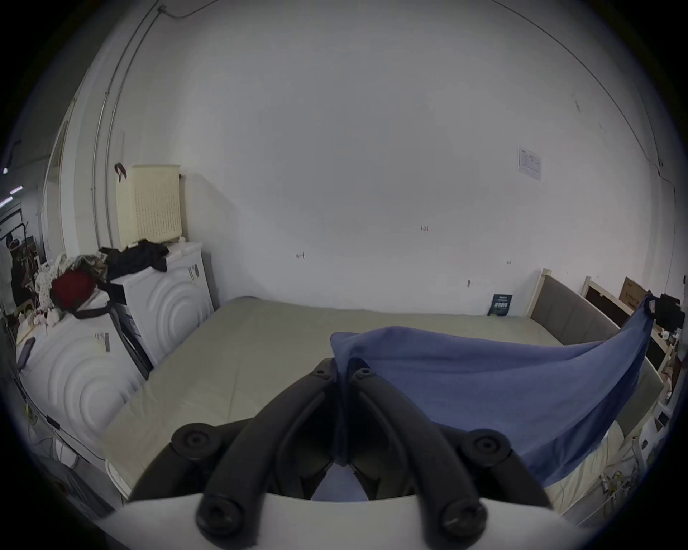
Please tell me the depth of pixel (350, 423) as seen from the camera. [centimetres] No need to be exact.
Pixel (350, 423) sits about 9 cm away.
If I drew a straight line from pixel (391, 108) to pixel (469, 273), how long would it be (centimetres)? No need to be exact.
Around 98 cm, point to point.
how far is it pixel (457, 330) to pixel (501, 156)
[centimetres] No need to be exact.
Roughly 99 cm.
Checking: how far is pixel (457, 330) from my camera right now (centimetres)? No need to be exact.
93 cm from the camera.
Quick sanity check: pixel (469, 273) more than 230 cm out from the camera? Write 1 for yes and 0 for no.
0
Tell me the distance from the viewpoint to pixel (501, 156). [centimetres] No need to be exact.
About 76 cm from the camera.
